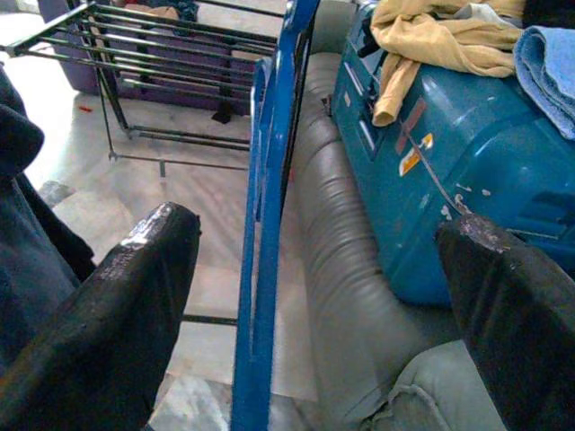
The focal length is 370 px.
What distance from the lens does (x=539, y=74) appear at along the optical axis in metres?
0.37

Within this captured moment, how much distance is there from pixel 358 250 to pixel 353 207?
0.09 metres

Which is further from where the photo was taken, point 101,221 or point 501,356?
point 101,221

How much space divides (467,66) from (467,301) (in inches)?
16.35

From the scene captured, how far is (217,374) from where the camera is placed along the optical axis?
75.4 centimetres

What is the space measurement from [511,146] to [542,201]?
0.06 m

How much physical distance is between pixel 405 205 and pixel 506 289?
0.39 metres

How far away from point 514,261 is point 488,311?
0.041ft

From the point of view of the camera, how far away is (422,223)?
406 millimetres

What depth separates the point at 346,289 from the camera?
1.757 ft

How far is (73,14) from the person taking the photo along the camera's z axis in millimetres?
778

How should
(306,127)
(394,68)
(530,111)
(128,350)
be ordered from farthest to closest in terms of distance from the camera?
(306,127) > (394,68) > (530,111) > (128,350)

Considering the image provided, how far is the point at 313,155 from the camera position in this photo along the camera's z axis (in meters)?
0.79

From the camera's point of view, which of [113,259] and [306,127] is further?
[306,127]

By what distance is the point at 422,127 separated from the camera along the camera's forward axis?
427 millimetres

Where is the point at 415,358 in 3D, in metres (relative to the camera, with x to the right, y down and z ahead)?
(0.138, 0.161, 0.391)

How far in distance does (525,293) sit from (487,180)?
305 millimetres

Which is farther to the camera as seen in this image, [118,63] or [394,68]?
[118,63]

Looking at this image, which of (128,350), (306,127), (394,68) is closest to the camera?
(128,350)

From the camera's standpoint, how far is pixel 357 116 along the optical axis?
625 millimetres

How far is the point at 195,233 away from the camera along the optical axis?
97 mm

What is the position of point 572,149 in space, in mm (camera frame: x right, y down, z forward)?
(250, -53, 317)

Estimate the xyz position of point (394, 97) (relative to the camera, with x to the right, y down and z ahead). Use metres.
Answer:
(0.137, -0.144, 0.464)
